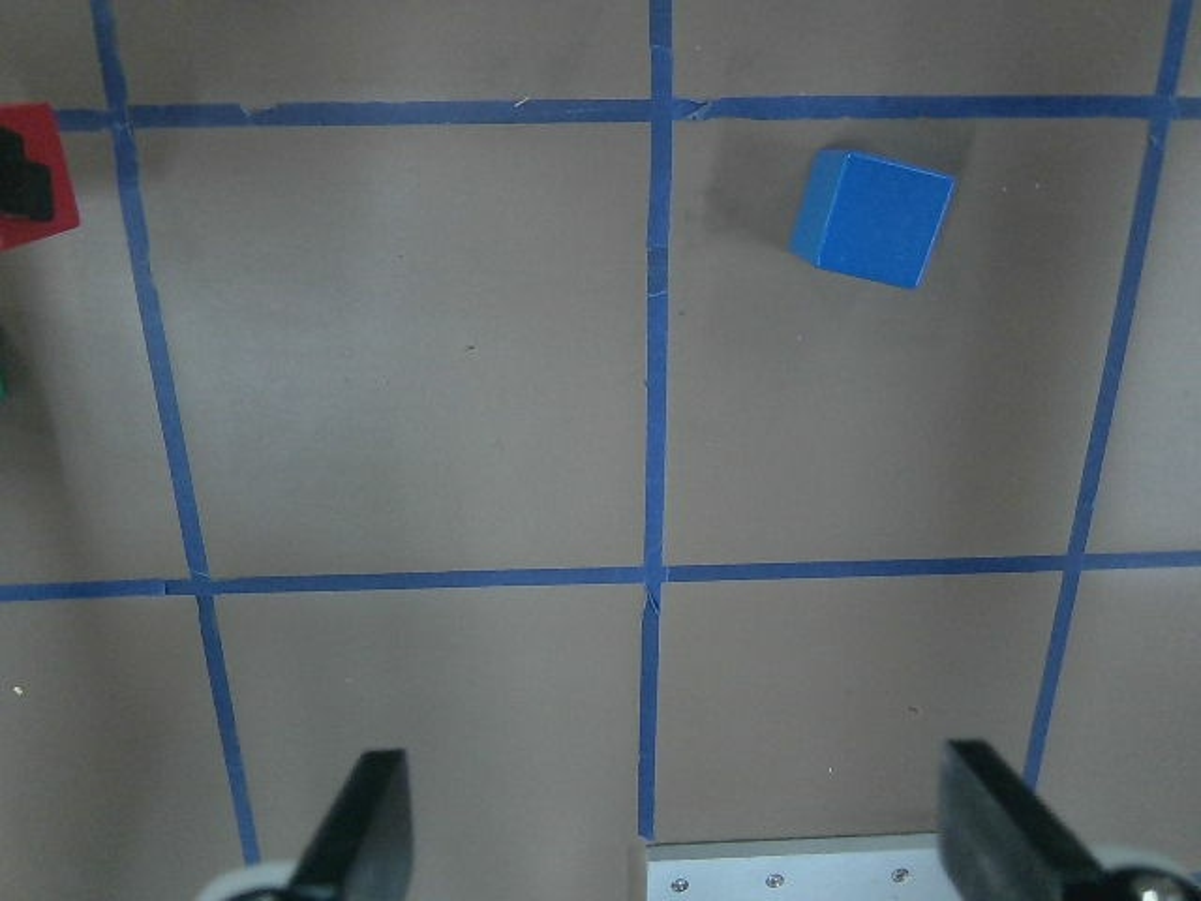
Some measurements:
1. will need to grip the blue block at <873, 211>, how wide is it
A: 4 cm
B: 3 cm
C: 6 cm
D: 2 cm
C
